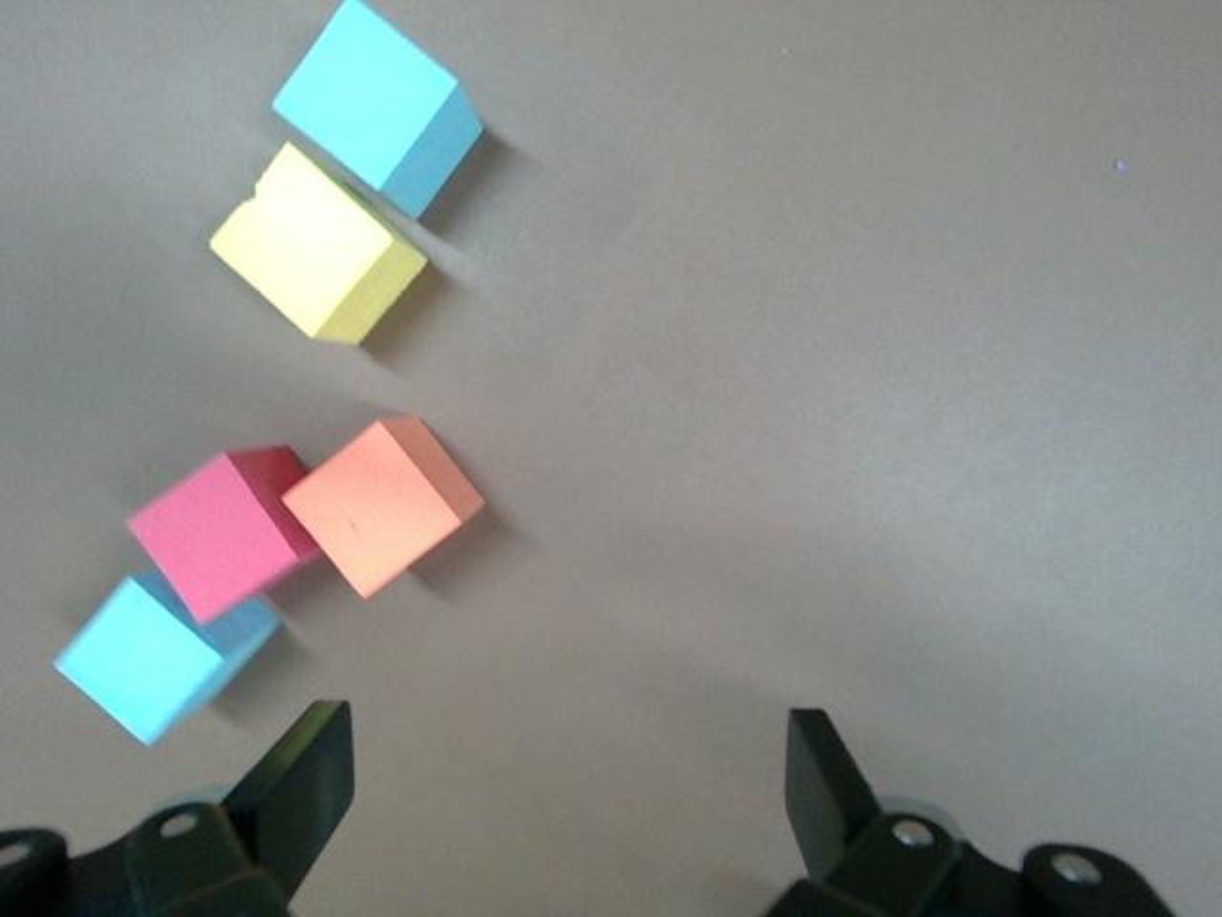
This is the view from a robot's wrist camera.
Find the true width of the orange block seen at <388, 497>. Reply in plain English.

That'd be about 7.5 cm.

